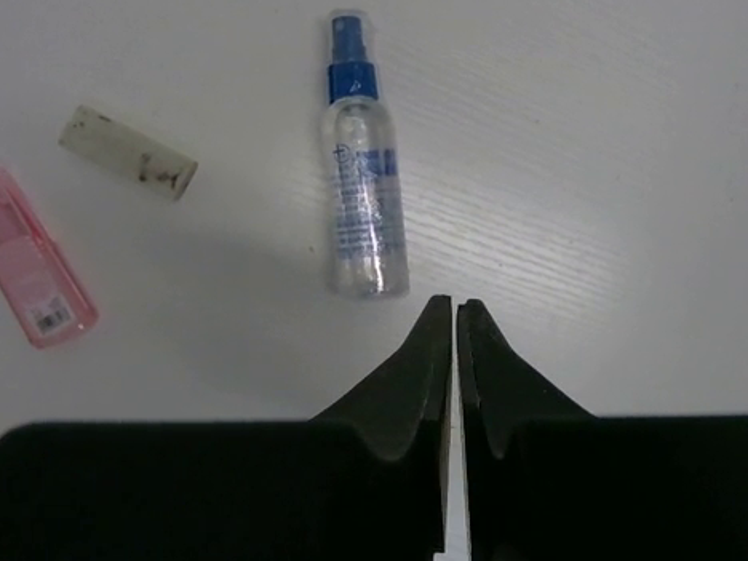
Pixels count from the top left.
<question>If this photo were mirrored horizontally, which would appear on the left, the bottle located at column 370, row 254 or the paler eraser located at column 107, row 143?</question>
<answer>the bottle</answer>
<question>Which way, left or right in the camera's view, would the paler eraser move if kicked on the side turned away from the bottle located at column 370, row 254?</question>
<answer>right</answer>
